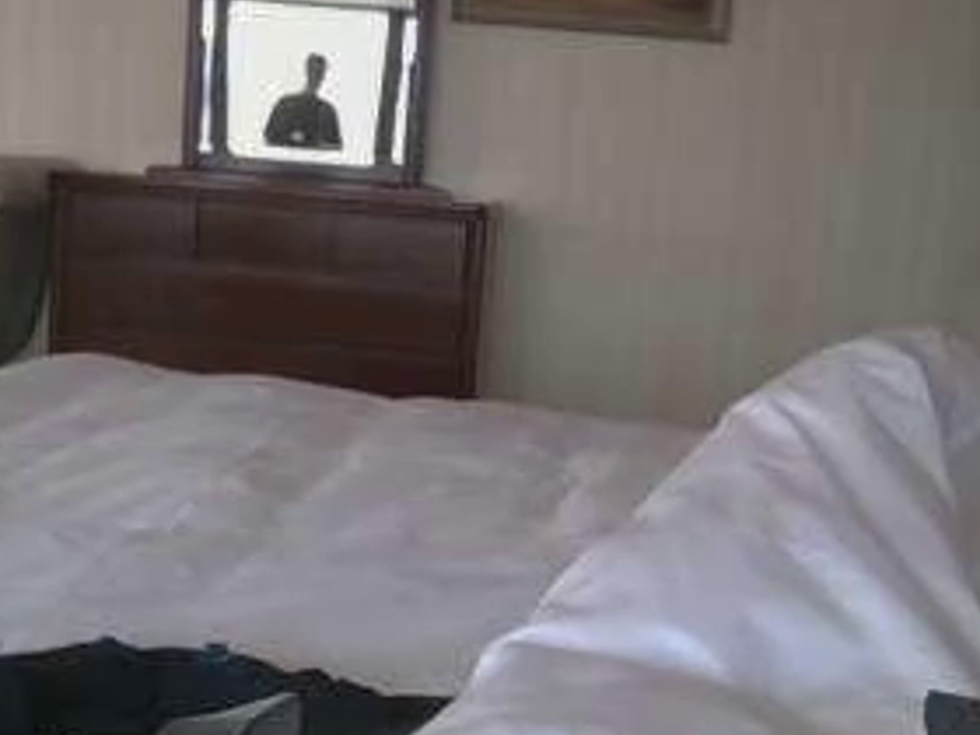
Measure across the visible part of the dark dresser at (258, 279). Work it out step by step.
Physical size ≈ 113.2 cm
Edge pixels: (54, 263), (479, 298)
Size in the image = √((479 - 54)² + (298 - 263)²) = 426 px
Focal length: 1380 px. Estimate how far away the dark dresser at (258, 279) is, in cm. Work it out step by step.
Distance from the camera = focal length · physical size / size in the image = 1380 · 113.2 / 426 = 366.7 cm
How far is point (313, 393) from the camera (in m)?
2.080
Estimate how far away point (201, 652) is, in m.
0.932
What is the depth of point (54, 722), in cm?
83.9
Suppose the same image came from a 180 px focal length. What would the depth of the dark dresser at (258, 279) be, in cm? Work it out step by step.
Distance from the camera = focal length · physical size / size in the image = 180 · 113.2 / 426 = 47.8 cm
